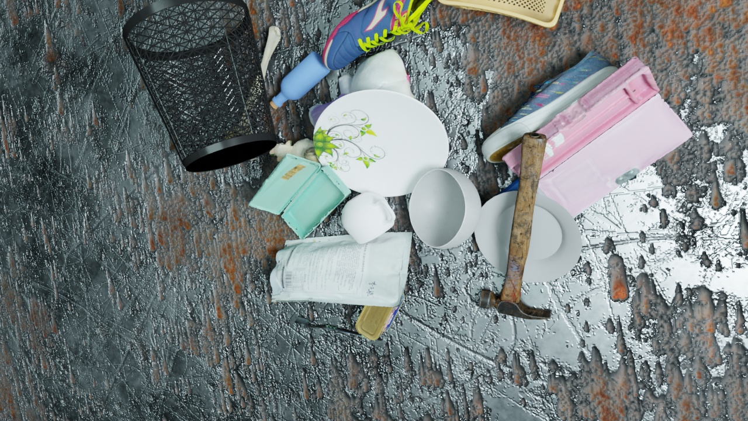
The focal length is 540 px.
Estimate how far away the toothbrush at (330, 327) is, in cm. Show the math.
Edge pixels: (293, 318), (361, 335)
Actual span across the view ≈ 13.7 cm
Span in pixels = √((361 − 293)² + (335 − 318)²) = 70 px
Distance = focal length × actual span ÷ span in pixels = 540 × 13.7 ÷ 70 = 105.7 cm
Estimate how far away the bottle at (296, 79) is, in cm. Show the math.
Edge pixels: (271, 105), (321, 59)
Actual span across the view ≈ 12.7 cm
Span in pixels = √((321 − 271)² + (105 − 59)²) = 68 px
Distance = focal length × actual span ÷ span in pixels = 540 × 12.7 ÷ 68 = 100.9 cm
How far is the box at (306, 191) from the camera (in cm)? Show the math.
Edge pixels: (331, 167), (286, 224)
Actual span across the view ≈ 13.1 cm
Span in pixels = √((331 − 286)² + (224 − 167)²) = 73 px
Distance = focal length × actual span ÷ span in pixels = 540 × 13.1 ÷ 73 = 96.9 cm
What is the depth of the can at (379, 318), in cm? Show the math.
Edge pixels: (401, 295), (376, 339)
Actual span across the view ≈ 9.4 cm
Span in pixels = √((401 − 376)² + (339 − 295)²) = 51 px
Distance = focal length × actual span ÷ span in pixels = 540 × 9.4 ÷ 51 = 99.5 cm
